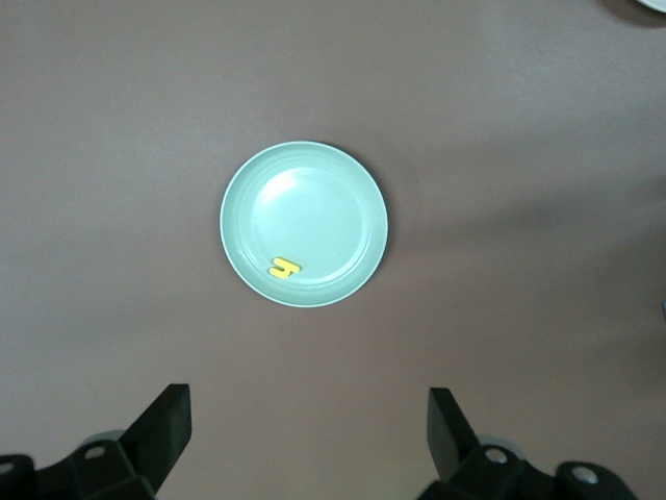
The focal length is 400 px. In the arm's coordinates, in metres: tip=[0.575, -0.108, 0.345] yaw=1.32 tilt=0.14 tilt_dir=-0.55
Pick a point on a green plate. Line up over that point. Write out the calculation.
Green plate: at (317, 208)
Going straight down, the gripper lands at: (339, 243)
Gap right in the picture ~ -0.026 m
Gap up in the picture ~ 0.044 m
Picture right, in the arm's axes = (cos(yaw), sin(yaw)) = (cos(1.32), sin(1.32)) = (0.248, 0.969)
Picture up, in the arm's axes = (-sin(yaw), cos(yaw)) = (-0.969, 0.248)
Move = gap right * picture right + gap up * picture up = -0.026 * (0.248, 0.969) + 0.044 * (-0.969, 0.248) = (-0.049, -0.014) m
Goal = tip + move = (0.575, -0.108) + (-0.049, -0.014) = (0.526, -0.122) m
Distance to move = sqrt((-0.049)**2 + (-0.014)**2) = 0.051 m
Lined up to begin with (within 0.02 m)? 0.051 >= 0.02, so no
